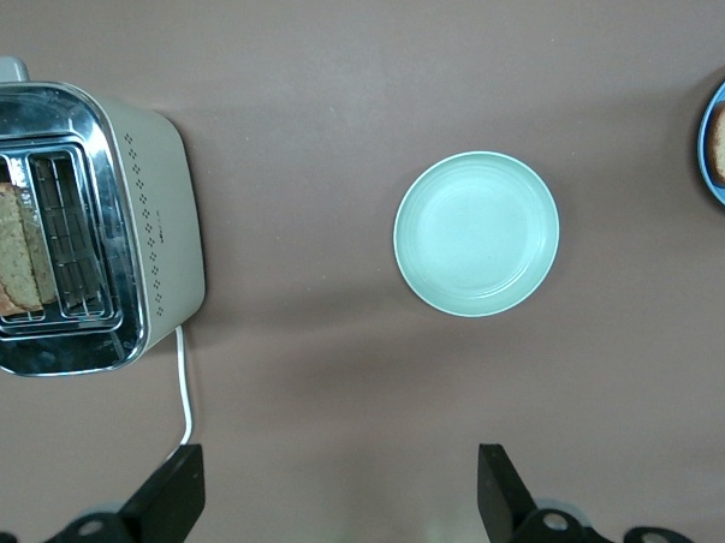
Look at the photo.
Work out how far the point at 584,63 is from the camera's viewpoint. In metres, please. 0.539m
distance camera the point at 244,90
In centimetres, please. 54.4cm
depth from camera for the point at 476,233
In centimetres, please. 57.2cm
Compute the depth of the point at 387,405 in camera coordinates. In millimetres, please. 622mm
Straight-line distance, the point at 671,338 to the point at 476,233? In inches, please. 11.9in
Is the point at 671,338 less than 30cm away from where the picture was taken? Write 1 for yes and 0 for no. 0
